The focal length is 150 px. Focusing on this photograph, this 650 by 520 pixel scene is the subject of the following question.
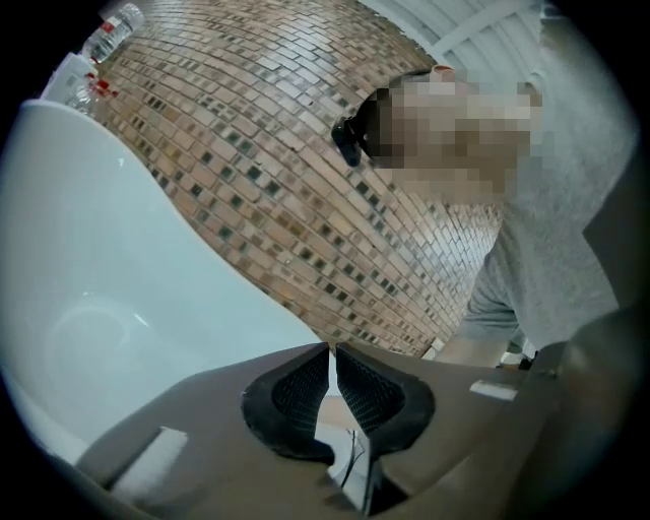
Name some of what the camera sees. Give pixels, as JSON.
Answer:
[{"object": "clear bottles", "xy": [106, 29]}]

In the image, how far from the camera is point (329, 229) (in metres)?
0.619

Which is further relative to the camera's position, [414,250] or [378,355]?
[414,250]

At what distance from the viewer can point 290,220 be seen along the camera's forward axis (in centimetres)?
57.2

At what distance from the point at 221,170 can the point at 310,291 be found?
610mm

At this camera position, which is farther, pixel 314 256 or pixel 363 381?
pixel 314 256

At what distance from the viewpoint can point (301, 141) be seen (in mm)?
503

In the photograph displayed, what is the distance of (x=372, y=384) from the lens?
65 millimetres

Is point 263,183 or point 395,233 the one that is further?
point 395,233

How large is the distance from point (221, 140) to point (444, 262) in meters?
1.344

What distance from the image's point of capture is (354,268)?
695mm

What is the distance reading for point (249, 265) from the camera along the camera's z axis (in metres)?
0.570

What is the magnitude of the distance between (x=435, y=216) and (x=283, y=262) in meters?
0.853

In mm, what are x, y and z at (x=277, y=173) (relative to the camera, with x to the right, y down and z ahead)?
(-181, -330, 515)

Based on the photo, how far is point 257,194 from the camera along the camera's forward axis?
0.517 metres

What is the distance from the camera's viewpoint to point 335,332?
29.99 inches

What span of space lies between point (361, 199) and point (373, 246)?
0.718ft

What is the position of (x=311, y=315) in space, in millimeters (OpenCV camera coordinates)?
(-69, 256, 696)
